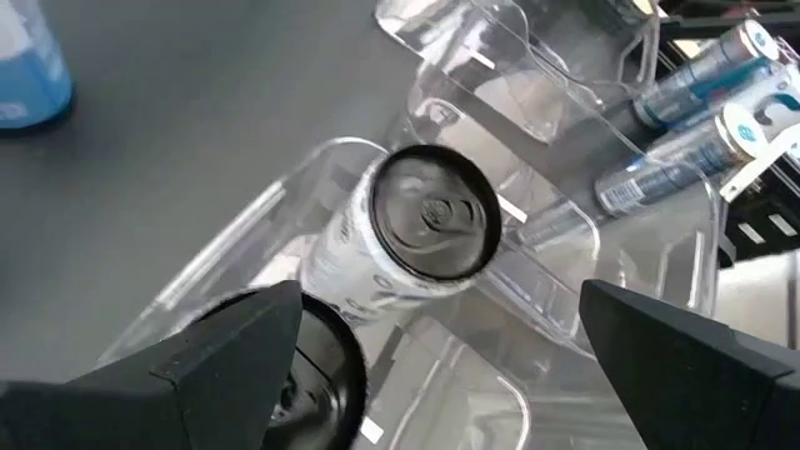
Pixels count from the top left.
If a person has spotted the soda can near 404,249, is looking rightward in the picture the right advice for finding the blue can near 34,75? no
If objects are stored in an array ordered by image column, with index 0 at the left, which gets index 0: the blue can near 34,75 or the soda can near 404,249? the blue can
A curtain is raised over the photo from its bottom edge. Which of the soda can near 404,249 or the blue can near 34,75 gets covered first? the soda can
